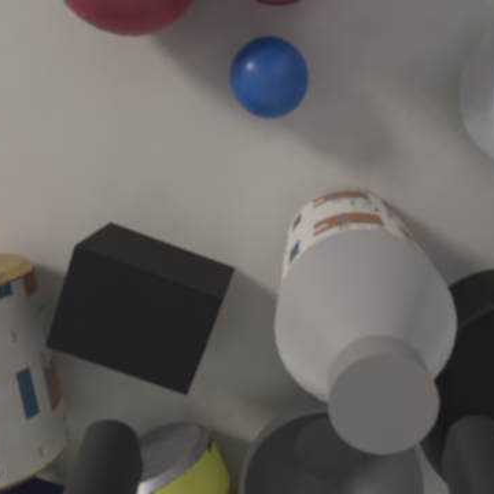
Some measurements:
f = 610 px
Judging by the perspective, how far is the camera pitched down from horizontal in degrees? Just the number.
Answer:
75
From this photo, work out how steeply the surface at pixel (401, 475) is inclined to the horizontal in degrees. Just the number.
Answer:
57
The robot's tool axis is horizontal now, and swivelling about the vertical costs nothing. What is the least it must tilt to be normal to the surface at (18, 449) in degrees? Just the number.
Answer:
45
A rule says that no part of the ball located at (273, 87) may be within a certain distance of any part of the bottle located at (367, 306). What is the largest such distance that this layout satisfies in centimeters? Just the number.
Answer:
4.5
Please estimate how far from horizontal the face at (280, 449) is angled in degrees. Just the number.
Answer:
39
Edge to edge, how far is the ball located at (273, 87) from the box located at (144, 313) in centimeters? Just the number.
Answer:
8.5
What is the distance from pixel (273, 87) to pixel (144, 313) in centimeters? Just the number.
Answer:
12.5
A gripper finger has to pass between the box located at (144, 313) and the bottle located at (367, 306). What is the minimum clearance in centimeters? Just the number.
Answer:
3.1
